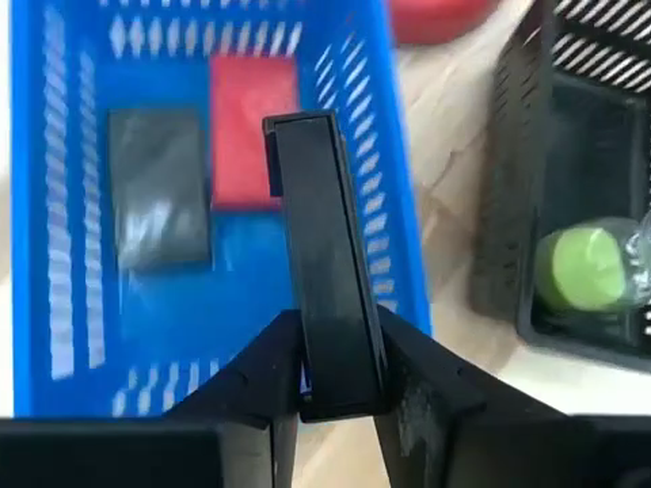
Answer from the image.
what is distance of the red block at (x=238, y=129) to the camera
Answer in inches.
approx. 6.6in
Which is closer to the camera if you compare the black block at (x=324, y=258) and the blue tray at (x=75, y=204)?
the black block
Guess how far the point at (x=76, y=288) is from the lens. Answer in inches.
approx. 5.3in
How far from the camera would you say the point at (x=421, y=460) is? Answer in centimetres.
approx. 7.4cm
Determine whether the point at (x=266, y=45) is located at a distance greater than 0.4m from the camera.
no
